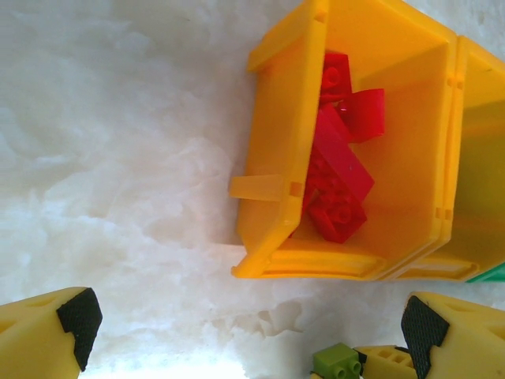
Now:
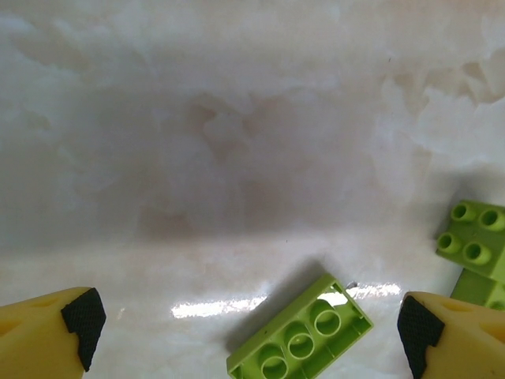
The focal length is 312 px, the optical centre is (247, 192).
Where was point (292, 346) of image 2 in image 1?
out of view
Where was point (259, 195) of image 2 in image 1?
out of view
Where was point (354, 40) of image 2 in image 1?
[188, 297]
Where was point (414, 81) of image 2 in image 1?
[225, 323]
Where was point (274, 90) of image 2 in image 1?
[122, 331]
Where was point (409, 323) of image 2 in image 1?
on the gripper
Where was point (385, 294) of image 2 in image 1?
out of view
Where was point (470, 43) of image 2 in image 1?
[264, 299]
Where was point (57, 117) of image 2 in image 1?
out of view
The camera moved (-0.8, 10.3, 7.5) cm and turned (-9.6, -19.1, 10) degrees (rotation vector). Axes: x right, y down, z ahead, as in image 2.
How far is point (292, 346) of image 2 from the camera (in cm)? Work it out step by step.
Match in image 1: out of view, so can't triangulate
Depth by eye ≈ 14.5 cm
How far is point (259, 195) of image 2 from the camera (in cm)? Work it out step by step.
Match in image 1: out of view, so can't triangulate
Depth by eye ≈ 14.3 cm
